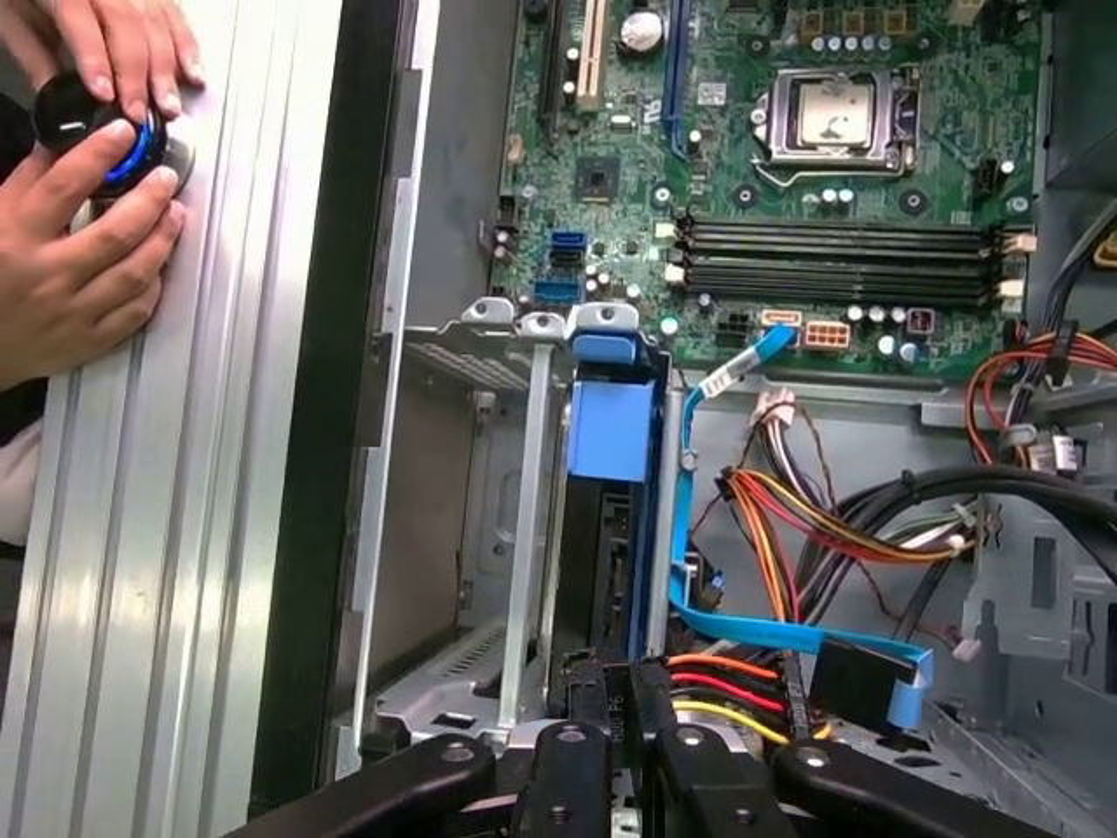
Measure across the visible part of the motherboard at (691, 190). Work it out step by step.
Physical size ≈ 24.7 cm
Edge pixels: (501, 190), (1032, 190)
Size in pixels = 1032 - 501 = 531 px
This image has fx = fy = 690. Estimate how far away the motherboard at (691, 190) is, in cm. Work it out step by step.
Distance from the camera = focal length × physical size / size in pixels = 690 × 24.7 / 531 = 32.1 cm
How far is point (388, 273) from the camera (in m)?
0.194
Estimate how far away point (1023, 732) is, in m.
0.284
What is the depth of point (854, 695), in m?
0.126
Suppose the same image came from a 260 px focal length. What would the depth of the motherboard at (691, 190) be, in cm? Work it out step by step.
Distance from the camera = focal length × physical size / size in pixels = 260 × 24.7 / 531 = 12.1 cm
